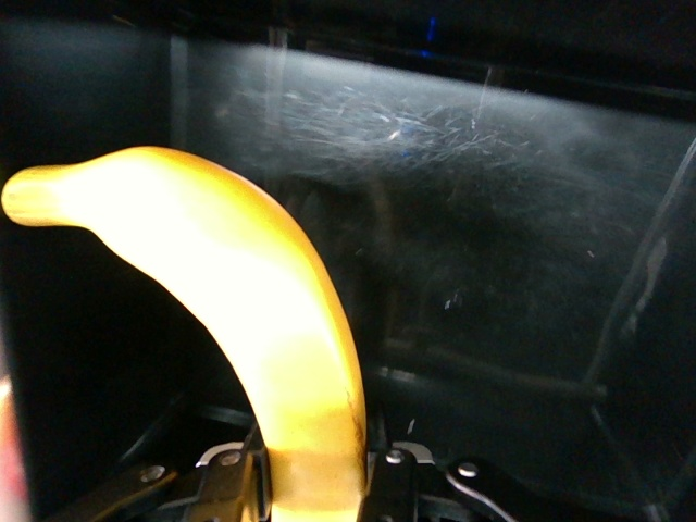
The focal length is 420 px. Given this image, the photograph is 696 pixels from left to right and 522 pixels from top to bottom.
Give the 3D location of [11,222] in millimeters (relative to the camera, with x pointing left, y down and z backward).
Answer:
(100, -13, -122)

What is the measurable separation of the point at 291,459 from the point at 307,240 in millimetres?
63

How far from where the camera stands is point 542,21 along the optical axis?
156 millimetres

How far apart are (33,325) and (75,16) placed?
0.10 meters

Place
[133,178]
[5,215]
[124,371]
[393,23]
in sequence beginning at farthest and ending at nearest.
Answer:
[124,371] > [393,23] > [5,215] > [133,178]

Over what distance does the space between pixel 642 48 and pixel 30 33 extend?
0.670ft

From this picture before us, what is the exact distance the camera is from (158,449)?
0.701ft

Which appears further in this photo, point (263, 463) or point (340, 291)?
point (340, 291)

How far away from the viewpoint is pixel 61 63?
0.427ft

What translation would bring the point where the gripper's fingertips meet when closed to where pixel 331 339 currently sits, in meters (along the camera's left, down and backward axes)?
(-0.005, -0.044, 0.059)

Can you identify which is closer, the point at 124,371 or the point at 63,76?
the point at 63,76

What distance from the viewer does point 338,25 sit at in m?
0.17

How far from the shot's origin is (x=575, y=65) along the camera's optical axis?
16.6 cm

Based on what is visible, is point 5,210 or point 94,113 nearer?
point 5,210

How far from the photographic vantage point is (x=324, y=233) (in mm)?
209

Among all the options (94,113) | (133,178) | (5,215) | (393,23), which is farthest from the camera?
(393,23)

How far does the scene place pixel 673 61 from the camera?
6.21 inches

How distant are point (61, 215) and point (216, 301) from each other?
0.162ft

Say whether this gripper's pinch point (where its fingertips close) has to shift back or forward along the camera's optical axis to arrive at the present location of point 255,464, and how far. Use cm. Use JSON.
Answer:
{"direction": "back", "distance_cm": 4.6}

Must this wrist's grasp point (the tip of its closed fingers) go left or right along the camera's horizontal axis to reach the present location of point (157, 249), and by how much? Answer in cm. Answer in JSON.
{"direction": "left", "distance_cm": 3.6}

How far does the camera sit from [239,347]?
0.349ft

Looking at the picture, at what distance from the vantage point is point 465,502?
0.10 meters

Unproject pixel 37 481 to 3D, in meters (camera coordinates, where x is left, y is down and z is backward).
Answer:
(0.115, 0.079, -0.153)

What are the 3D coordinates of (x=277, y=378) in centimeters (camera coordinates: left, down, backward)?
(1.9, 2.9, -10.8)

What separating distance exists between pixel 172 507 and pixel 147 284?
0.12 m

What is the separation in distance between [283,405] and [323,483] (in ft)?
0.10

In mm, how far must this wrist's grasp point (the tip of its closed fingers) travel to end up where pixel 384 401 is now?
81
